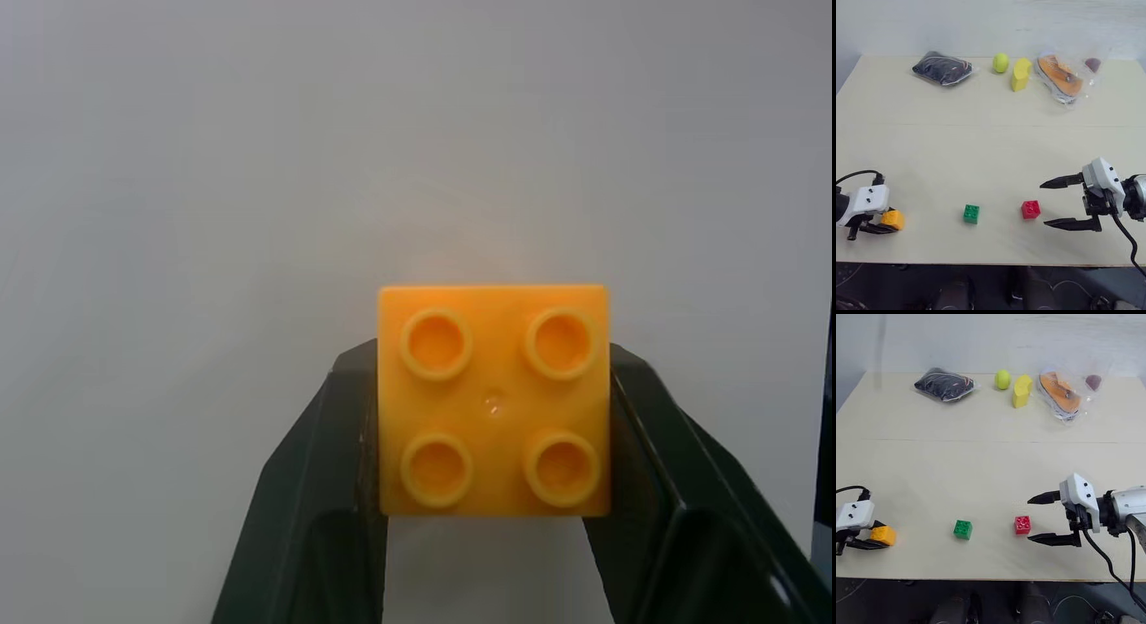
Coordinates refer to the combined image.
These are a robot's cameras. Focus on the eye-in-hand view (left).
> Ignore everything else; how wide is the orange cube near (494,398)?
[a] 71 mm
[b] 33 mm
b
